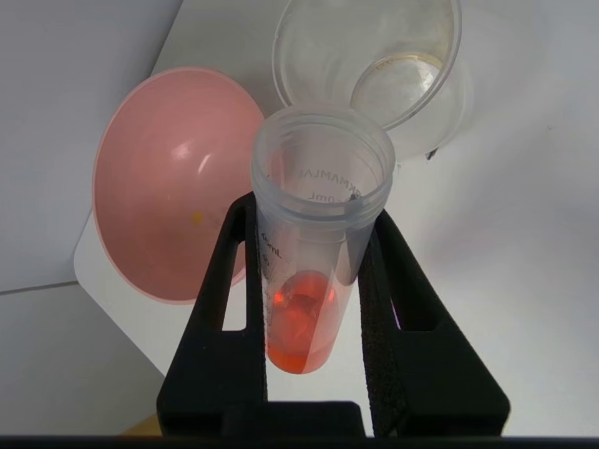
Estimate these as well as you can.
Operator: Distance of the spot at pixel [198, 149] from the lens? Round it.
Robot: roughly 31 cm
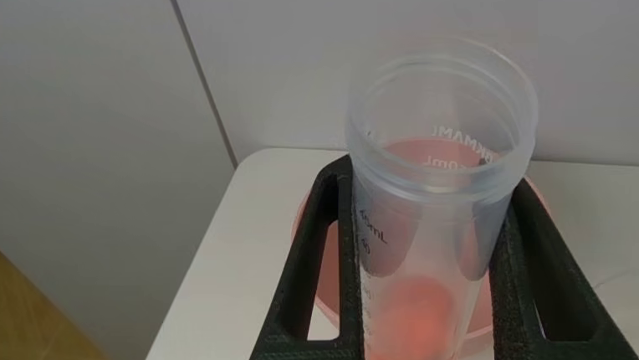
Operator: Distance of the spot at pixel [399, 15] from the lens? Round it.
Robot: roughly 36 cm
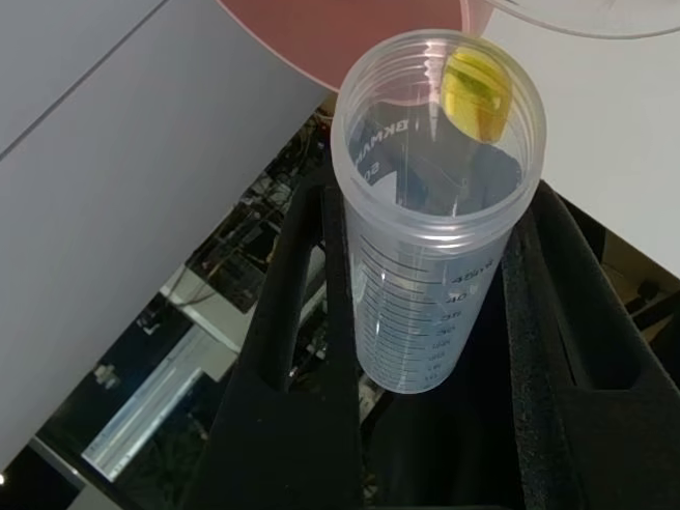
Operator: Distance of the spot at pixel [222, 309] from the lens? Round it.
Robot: roughly 275 cm
